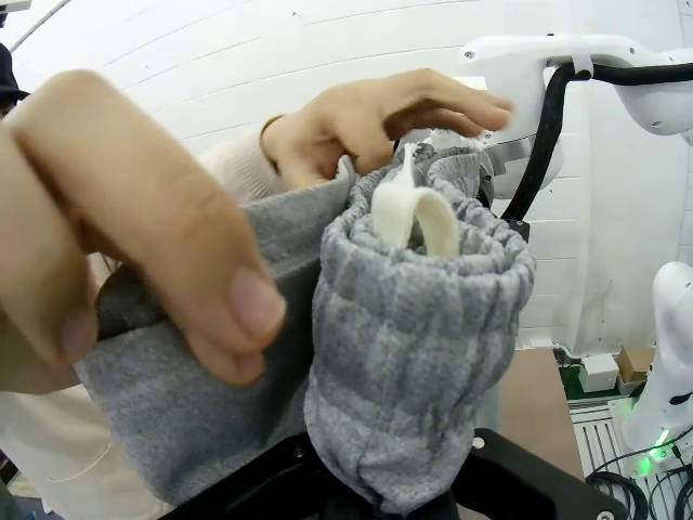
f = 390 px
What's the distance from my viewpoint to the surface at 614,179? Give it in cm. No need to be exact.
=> About 140 cm.
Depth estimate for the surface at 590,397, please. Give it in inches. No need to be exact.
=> Depth: 56 in.
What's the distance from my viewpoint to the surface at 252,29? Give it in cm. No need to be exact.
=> 155 cm.
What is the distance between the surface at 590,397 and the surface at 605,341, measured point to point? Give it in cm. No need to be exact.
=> Roughly 42 cm in a straight line.
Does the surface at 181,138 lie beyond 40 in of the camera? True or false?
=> True
